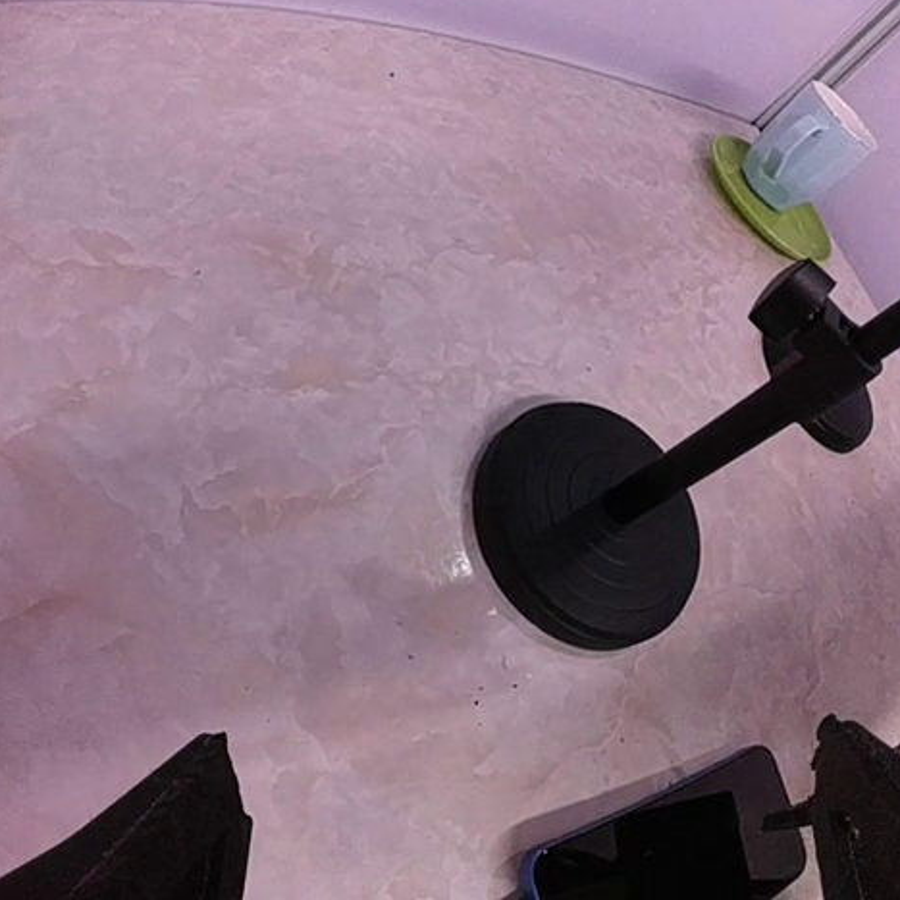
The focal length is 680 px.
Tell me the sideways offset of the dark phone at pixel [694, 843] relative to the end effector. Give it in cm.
7.2 cm to the right
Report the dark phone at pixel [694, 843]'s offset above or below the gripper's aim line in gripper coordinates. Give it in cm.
16.9 cm down
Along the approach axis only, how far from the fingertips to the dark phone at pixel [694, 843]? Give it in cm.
8.1 cm
